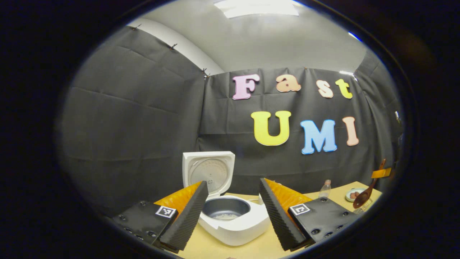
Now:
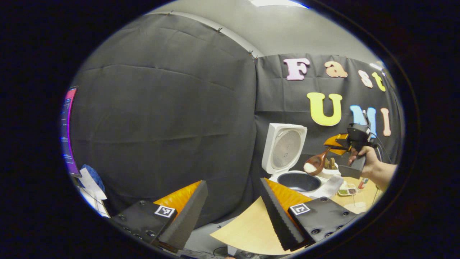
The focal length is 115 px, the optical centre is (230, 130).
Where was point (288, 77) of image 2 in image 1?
[234, 97]
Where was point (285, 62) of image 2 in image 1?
[234, 80]
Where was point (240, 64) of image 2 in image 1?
[188, 85]
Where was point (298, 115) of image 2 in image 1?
[240, 136]
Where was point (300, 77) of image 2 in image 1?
[246, 95]
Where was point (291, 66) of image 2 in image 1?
[239, 84]
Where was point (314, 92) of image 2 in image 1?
[259, 111]
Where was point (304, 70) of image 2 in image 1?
[252, 88]
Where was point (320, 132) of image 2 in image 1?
[266, 152]
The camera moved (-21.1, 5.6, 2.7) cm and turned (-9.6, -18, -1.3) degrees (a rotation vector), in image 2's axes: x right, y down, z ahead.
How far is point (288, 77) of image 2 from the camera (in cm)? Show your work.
Match in image 1: (234, 97)
Lens distortion: too large to triangulate
Depth by eye ≈ 95.8 cm
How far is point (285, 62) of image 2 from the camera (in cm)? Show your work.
Match in image 1: (234, 80)
Lens distortion: too large to triangulate
Depth by eye ≈ 96.3 cm
